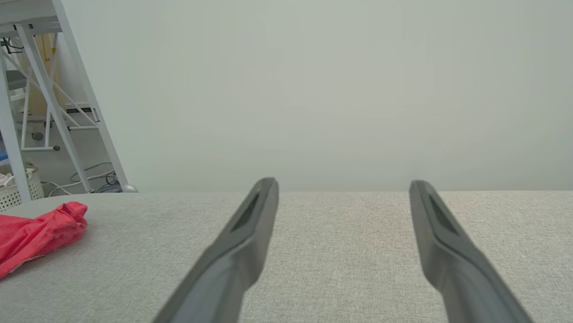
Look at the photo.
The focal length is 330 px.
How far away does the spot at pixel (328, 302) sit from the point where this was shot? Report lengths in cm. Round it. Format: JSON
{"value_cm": 30}

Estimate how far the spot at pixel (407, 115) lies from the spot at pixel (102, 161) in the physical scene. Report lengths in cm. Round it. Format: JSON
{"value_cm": 183}

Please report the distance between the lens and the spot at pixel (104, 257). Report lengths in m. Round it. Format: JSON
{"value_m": 0.42}

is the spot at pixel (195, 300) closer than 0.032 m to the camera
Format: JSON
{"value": false}

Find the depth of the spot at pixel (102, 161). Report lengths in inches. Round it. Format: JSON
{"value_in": 77}

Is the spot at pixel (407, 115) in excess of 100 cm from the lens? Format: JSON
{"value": false}

